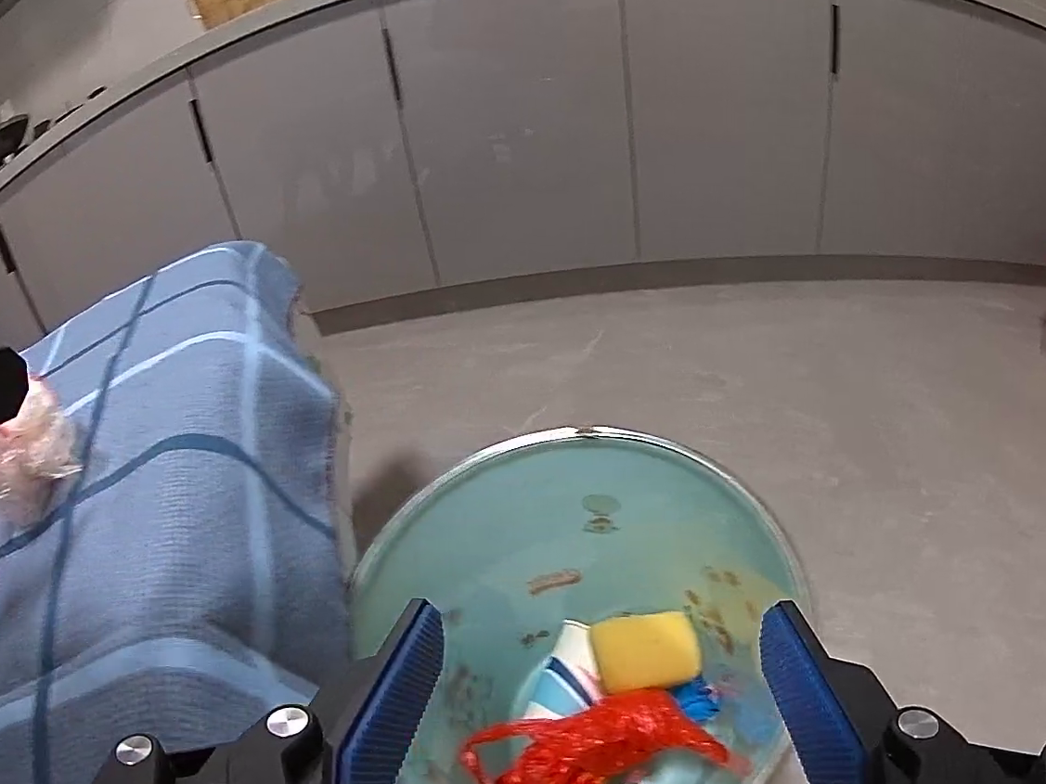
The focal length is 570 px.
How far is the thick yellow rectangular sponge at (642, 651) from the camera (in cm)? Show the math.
True size ≈ 7.1 cm
Edge pixels: (595, 658), (699, 644)
Size in pixels = √((699 − 595)² + (658 − 644)²) = 105 px
Depth = focal length × true size ÷ size in pixels = 570 × 7.1 ÷ 105 = 38.5 cm
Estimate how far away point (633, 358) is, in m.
1.039
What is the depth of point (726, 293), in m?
1.174
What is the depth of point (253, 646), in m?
0.157
